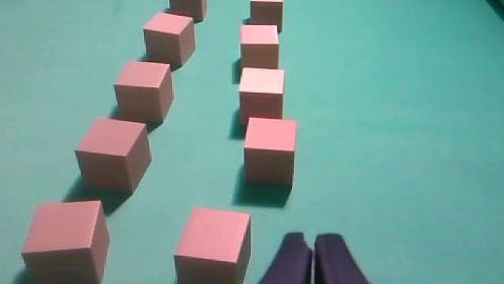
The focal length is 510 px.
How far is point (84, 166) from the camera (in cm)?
28.7
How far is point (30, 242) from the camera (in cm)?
22.8
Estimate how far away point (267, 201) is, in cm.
29.7
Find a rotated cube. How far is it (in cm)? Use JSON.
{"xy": [145, 92], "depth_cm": 33.9}
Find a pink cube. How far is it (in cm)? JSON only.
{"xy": [212, 255], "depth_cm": 22.8}
